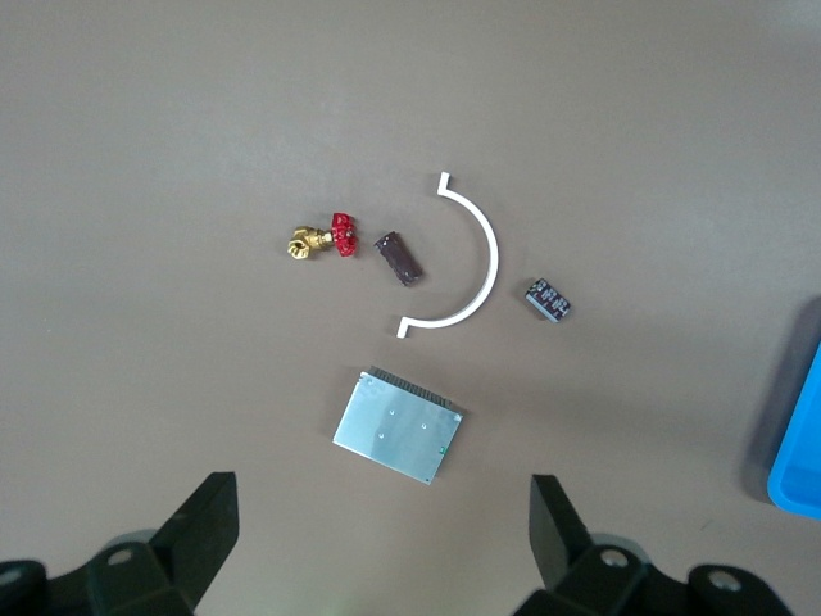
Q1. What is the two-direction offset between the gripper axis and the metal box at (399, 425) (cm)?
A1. left 0.8, down 10.8

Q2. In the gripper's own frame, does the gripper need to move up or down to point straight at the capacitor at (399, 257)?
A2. up

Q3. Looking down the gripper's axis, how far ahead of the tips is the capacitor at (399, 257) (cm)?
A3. 42.3

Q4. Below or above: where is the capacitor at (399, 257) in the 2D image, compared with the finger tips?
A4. above

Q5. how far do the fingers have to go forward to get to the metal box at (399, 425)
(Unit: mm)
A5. 421

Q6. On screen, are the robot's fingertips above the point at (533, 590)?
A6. yes

